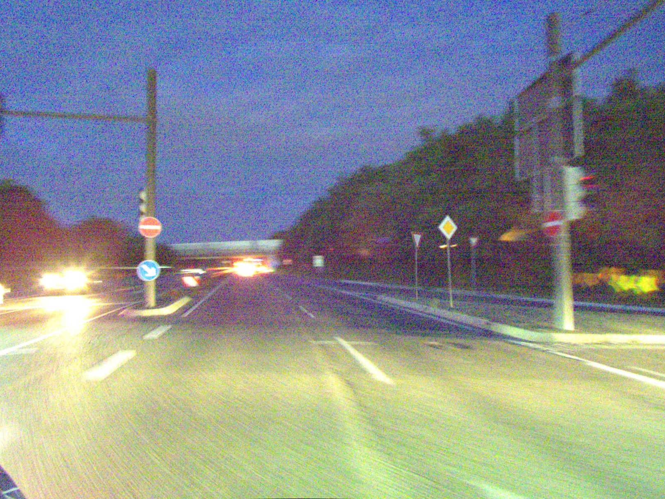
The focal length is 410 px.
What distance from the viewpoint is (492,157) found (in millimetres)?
38322

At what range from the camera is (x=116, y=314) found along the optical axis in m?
11.9

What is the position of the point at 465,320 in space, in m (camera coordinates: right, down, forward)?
(3.63, 1.88, 11.62)

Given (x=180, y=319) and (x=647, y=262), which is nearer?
(x=180, y=319)

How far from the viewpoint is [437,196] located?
39.3m

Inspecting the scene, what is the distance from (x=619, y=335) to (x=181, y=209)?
37.2ft

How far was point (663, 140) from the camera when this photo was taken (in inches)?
1308

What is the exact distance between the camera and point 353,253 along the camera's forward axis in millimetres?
54003

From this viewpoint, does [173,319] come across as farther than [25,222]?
No

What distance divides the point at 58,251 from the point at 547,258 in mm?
54481

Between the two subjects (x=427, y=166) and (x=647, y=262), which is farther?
(x=427, y=166)

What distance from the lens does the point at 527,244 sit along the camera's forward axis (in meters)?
30.5

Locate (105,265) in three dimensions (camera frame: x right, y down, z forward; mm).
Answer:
(-38891, 2730, 68603)

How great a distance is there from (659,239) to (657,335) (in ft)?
51.4

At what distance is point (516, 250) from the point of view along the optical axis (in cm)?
2948

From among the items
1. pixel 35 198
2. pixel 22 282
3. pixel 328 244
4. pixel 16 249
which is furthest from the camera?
pixel 328 244

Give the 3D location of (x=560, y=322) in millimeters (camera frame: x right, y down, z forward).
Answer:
(5595, 1735, 10604)

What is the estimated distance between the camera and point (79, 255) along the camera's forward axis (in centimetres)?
5803

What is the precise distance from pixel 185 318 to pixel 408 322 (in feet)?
20.2

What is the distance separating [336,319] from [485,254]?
67.5ft

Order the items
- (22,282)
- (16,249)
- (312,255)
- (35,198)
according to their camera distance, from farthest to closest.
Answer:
(312,255)
(35,198)
(16,249)
(22,282)

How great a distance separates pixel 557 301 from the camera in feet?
68.2

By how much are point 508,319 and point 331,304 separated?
23.2ft
